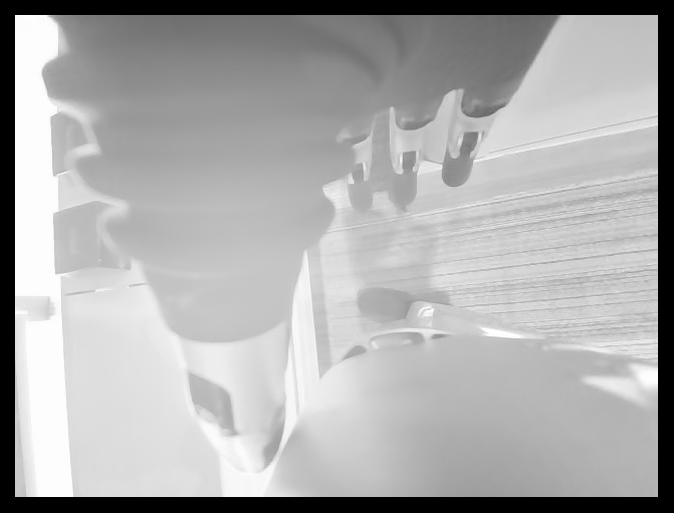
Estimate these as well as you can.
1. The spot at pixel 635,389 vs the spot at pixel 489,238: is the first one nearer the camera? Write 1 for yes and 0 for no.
1
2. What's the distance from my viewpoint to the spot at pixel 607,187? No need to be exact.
52 centimetres.
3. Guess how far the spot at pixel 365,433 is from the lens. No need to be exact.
10 centimetres.
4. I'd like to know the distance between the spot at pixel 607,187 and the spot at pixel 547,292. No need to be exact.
20 centimetres.
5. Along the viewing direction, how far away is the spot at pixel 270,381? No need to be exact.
8 centimetres.
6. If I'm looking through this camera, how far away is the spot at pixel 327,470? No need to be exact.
9 centimetres.
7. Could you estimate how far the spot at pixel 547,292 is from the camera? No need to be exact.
54 centimetres.
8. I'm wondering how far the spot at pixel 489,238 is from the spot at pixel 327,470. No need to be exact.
57 centimetres.
